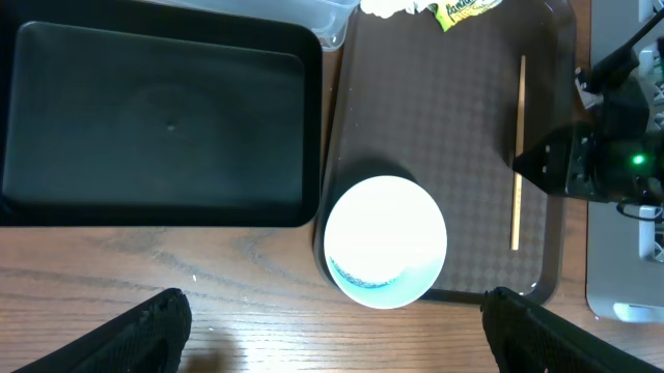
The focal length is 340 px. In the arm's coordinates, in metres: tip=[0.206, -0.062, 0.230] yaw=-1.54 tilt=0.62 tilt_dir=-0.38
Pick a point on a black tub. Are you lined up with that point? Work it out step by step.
Black tub: pixel (160, 96)
Spot straight below the gripper: (264, 246)
Error right in the image ~ -0.100 m
Error up in the image ~ 0.136 m
Image right, in the arm's axes = (cos(yaw), sin(yaw)) = (cos(-1.54), sin(-1.54)) = (0.031, -1.000)
Image up, in the arm's axes = (-sin(yaw), cos(yaw)) = (1.000, 0.031)
Move = error right * image right + error up * image up = -0.100 * (0.031, -1.000) + 0.136 * (1.000, 0.031) = (0.133, 0.104) m
Goal = tip + move = (0.206, -0.062) + (0.133, 0.104) = (0.339, 0.042) m
Length of the move = sqrt(0.133**2 + 0.104**2) = 0.169 m
Lined up (within 0.02 m)? 0.169 >= 0.02, so no
